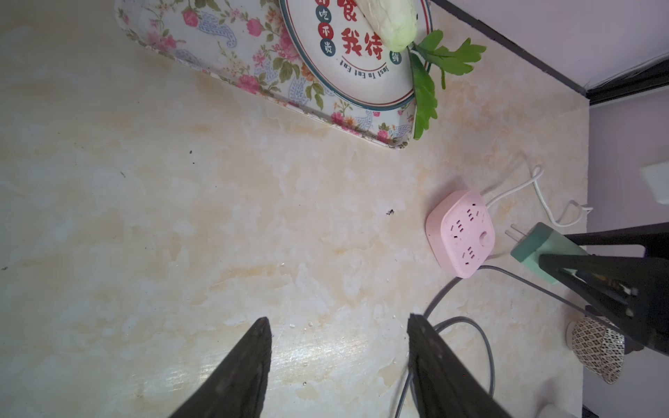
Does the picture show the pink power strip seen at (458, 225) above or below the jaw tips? above
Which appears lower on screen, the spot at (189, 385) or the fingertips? the spot at (189, 385)
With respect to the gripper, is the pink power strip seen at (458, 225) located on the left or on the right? right
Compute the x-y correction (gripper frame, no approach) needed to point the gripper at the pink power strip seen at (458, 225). 0.163 m to the right, then 0.082 m down
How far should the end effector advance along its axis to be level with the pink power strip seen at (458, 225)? roughly 0.203 m
